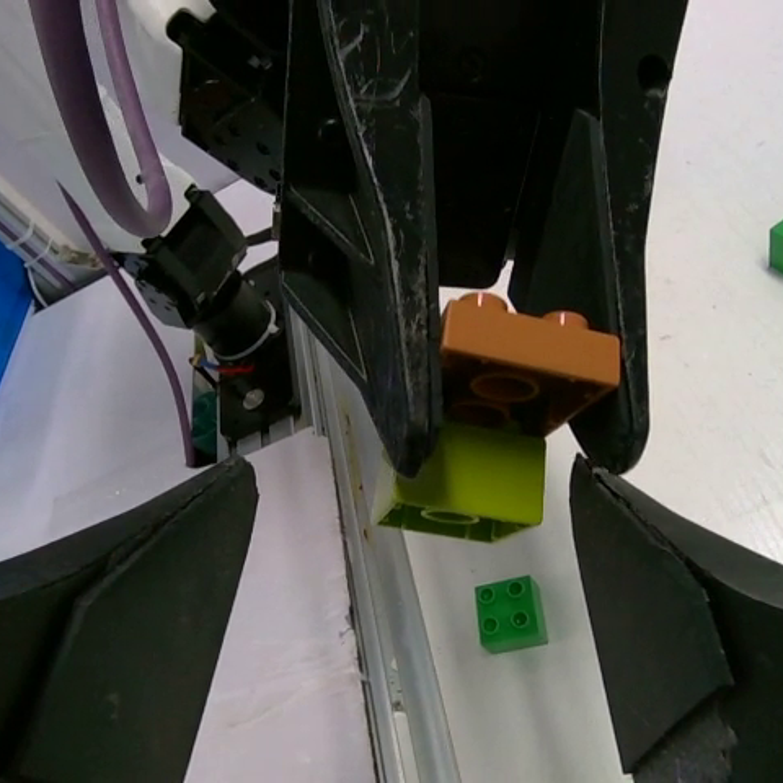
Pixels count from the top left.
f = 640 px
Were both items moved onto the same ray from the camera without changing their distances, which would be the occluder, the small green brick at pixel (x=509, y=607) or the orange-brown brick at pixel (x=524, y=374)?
the orange-brown brick
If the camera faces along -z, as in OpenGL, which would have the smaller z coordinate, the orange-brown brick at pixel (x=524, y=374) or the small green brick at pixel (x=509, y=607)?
the small green brick
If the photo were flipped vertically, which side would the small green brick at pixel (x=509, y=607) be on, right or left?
right
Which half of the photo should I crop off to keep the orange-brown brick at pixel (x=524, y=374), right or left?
left
